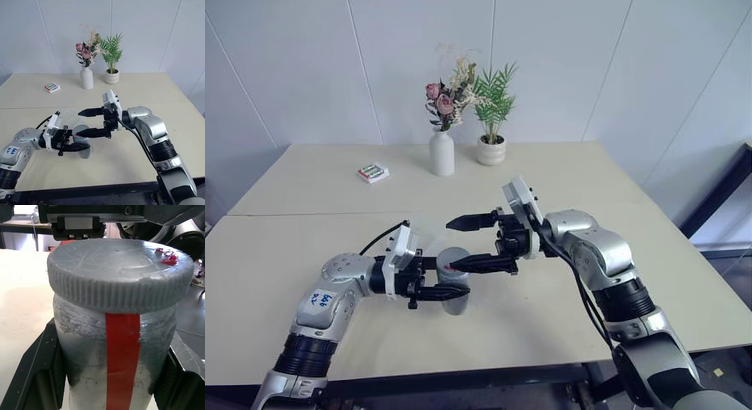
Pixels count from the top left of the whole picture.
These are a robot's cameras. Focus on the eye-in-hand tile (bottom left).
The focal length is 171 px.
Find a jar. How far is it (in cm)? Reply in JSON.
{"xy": [114, 351], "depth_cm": 5.5}
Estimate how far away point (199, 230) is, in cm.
23.9
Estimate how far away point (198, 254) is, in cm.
25.4
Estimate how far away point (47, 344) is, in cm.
6.6
